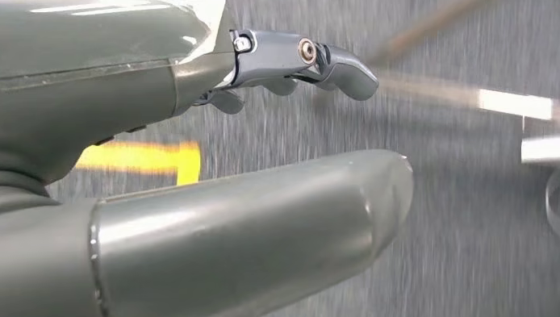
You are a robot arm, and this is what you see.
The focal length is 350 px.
> Give me the direct distance from point (252,18) to point (118,143). Give it in centimeters. Spell it out.
Thirty-six centimetres.
> How far is point (252,18) from me, looking through this camera? Give it in centimeters. Spell it out.
Seventy-three centimetres.
> Point (485,141) or point (118,143): which one is farther away from the camera?
Point (485,141).
> Depth estimate for point (273,22), please. Give it in centimeters. Spell it out.
Seventy-four centimetres.
> Check whether point (452,273) lies at a greater depth than point (153,138).
Yes.
